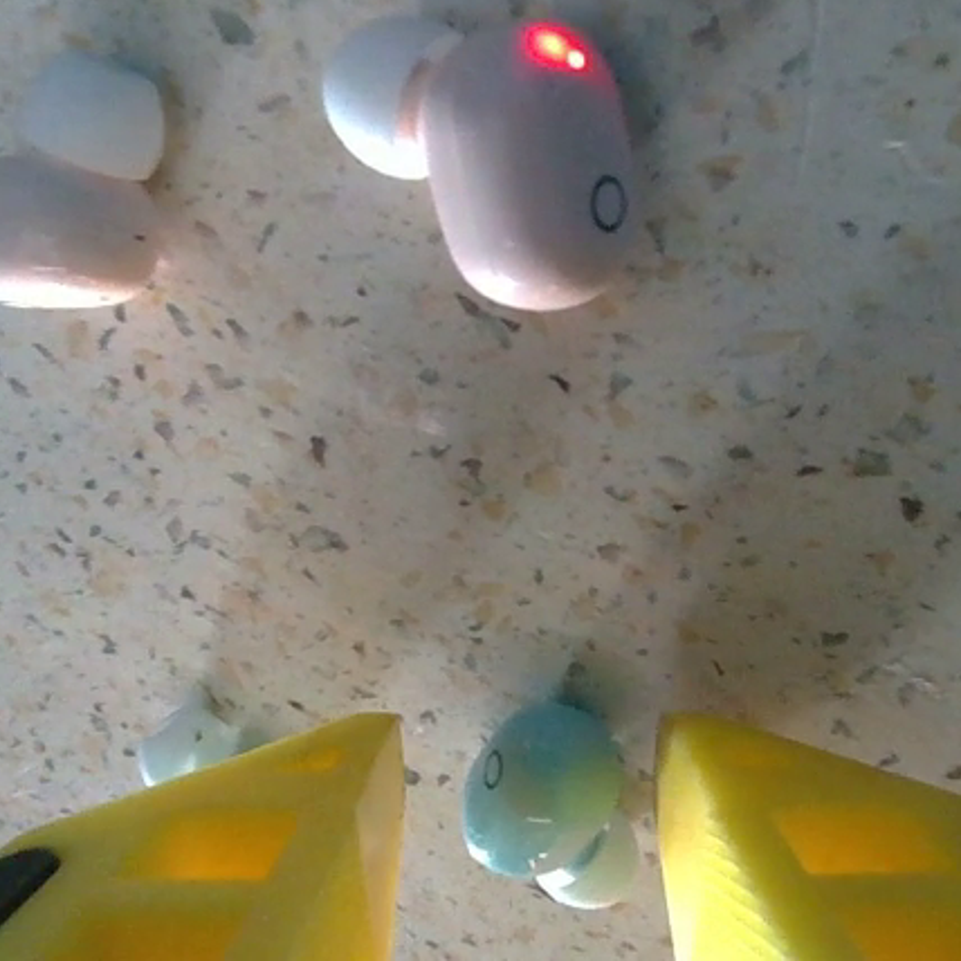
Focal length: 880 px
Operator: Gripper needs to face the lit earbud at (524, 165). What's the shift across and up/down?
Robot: Roughly 0.001 meters left and 0.061 meters up.
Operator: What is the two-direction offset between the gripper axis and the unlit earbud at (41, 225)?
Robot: It's 0.044 meters left and 0.054 meters up in the gripper's frame.
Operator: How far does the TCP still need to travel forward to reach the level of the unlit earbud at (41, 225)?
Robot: Close to 0.010 meters.
